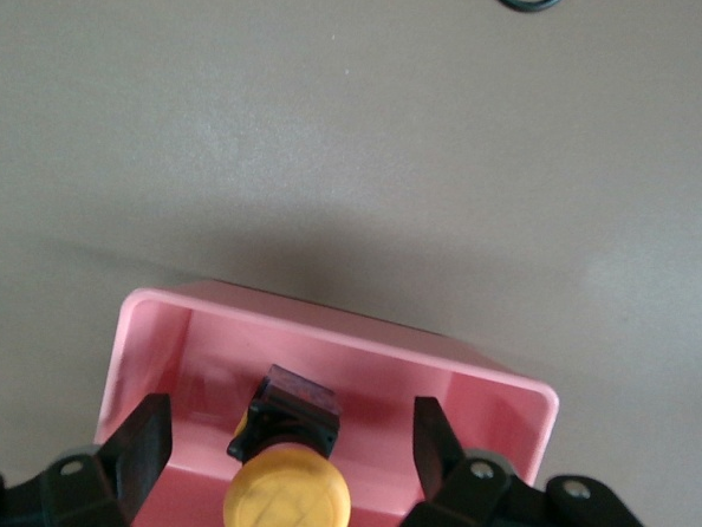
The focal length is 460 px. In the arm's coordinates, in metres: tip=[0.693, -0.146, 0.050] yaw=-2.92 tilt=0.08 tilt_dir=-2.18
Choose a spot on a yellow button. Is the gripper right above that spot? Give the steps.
Yellow button: at (286, 493)
Going straight down, the gripper lands at: (296, 400)
Offset right in the image ≈ -0.004 m
Offset up in the image ≈ -0.011 m
Image right, in the arm's axes = (cos(yaw), sin(yaw)) = (cos(-2.92), sin(-2.92)) = (-0.976, -0.220)
Image up, in the arm's axes = (-sin(yaw), cos(yaw)) = (0.220, -0.976)
Move = offset right × image right + offset up × image up = -0.004 × (-0.976, -0.220) + (-0.011) × (0.220, -0.976) = (0.001, 0.012) m
New position = tip + move = (0.693, -0.146) + (0.001, 0.012) = (0.694, -0.134) m
Distance to move = √(0.001² + 0.012²) = 0.012 m
Lined up (within 0.02 m)? 0.012 < 0.02, so yes
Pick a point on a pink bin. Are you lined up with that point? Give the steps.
Pink bin: at (348, 343)
Going straight down, the gripper lands at: (296, 400)
Offset right in the image ≈ 0.017 m
Offset up in the image ≈ 0.028 m
Image right, in the arm's axes = (cos(yaw), sin(yaw)) = (cos(-2.92), sin(-2.92)) = (-0.976, -0.220)
Image up, in the arm's axes = (-sin(yaw), cos(yaw)) = (0.220, -0.976)
Move = offset right × image right + offset up × image up = 0.017 × (-0.976, -0.220) + 0.028 × (0.220, -0.976) = (-0.010, -0.031) m
New position = tip + move = (0.693, -0.146) + (-0.010, -0.031) = (0.683, -0.177) m
Distance to move = √((-0.010)² + (-0.031)²) = 0.033 m
Lined up (within 0.02 m)? 0.033 ≥ 0.02, so no
